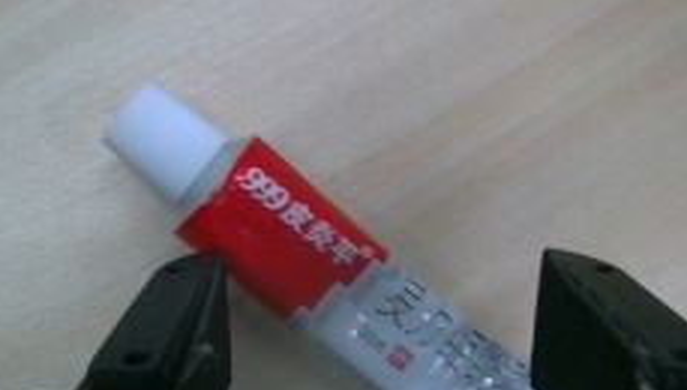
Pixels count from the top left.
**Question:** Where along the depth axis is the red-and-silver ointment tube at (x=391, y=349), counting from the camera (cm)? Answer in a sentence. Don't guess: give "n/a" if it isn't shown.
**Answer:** Seen from the camera, the red-and-silver ointment tube at (x=391, y=349) lies at a depth of 11.1 cm.

